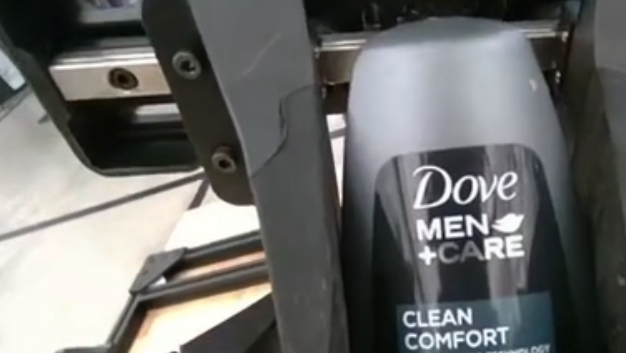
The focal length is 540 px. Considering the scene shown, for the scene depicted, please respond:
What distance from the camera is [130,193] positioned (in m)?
3.269

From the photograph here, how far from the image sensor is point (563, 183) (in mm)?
76

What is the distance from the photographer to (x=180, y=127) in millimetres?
150

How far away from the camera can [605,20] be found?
83mm

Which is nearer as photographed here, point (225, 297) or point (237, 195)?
point (237, 195)

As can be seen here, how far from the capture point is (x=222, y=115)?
0.380ft

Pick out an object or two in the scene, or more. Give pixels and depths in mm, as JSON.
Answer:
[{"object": "dark bottle", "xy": [471, 248], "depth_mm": 72}]

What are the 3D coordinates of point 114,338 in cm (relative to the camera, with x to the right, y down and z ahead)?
(-21.9, 18.3, 63.5)

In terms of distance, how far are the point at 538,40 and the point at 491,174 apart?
0.048 meters

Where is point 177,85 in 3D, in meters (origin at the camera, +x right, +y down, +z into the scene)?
(-0.026, -0.018, 0.112)

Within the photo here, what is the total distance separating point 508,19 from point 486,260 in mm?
66

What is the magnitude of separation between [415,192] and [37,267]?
337.8 centimetres

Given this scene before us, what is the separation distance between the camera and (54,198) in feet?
12.334

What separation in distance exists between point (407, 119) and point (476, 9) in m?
0.049

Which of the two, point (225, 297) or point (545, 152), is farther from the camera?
point (225, 297)

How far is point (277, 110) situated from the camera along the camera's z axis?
0.087 m

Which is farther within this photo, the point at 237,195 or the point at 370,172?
the point at 237,195

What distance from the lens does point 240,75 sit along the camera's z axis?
9.2 centimetres
